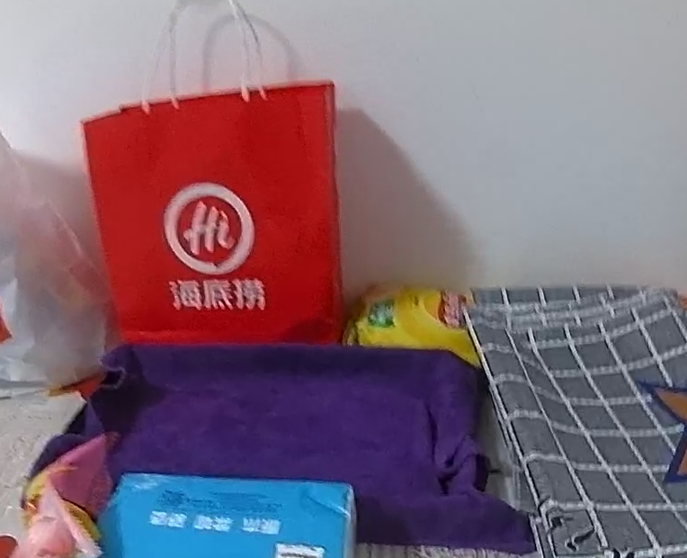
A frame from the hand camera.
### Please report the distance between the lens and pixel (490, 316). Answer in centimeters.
I'd estimate 51 centimeters.

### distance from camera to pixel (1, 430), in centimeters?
Pixel (1, 430) sits about 47 centimeters away.

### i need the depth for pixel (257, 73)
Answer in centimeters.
It's about 54 centimeters away.

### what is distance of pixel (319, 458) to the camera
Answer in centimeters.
The depth is 42 centimeters.

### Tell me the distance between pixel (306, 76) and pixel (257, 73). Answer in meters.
~0.05 meters

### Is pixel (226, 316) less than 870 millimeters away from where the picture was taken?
Yes

